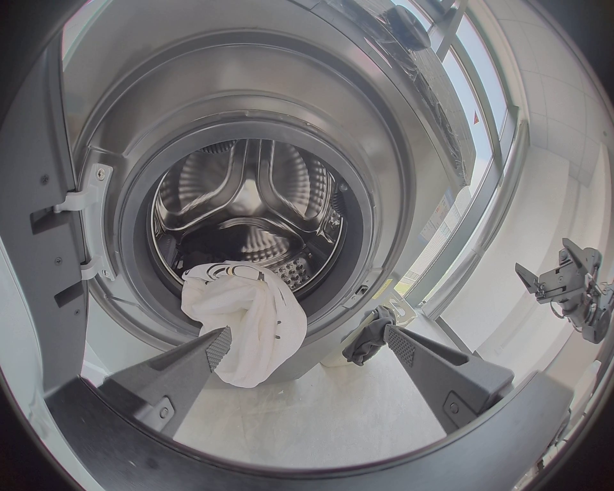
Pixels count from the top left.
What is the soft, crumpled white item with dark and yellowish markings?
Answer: A piece of cloth
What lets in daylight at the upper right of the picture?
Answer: Window
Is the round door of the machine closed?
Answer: No, it's open.
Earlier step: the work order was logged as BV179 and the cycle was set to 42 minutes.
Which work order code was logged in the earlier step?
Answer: The work order was logged as BV179.
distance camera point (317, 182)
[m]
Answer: That's 0.397m.
